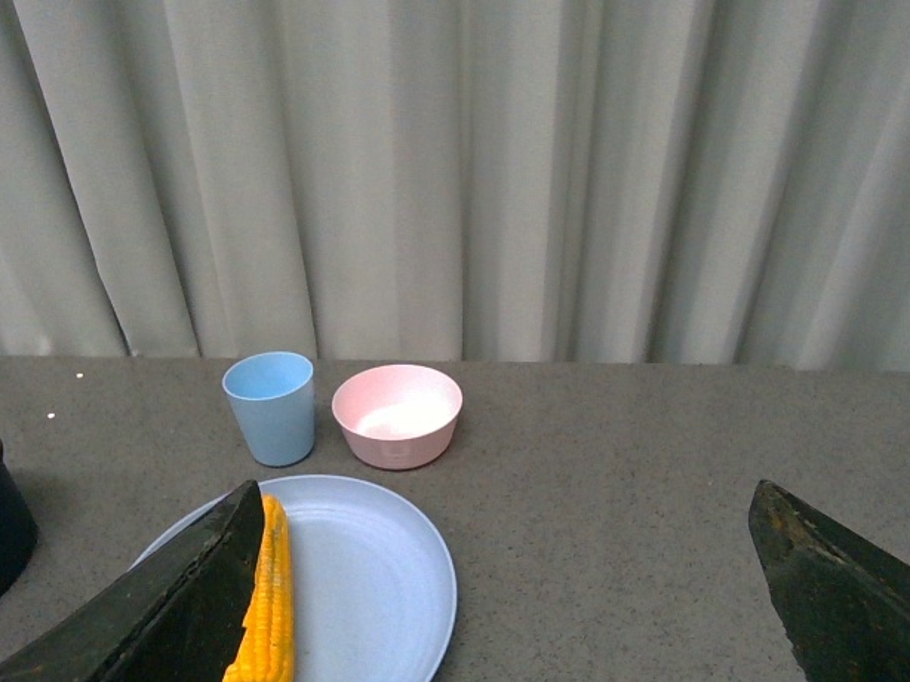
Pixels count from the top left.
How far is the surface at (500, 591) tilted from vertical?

90°

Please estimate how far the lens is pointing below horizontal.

28°

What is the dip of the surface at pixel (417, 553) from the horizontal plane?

35°

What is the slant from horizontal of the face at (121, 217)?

84°

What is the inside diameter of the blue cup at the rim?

2.7 in

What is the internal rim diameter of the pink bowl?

4.4 in

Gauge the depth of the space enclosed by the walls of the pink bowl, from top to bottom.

1.7 in

